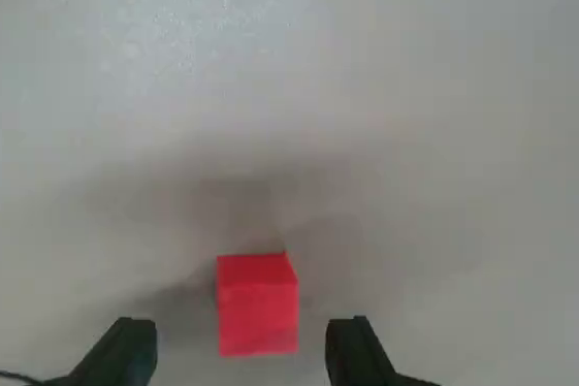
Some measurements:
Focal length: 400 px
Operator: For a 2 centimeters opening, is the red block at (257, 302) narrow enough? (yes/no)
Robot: No
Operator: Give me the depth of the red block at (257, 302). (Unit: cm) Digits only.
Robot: 16.7
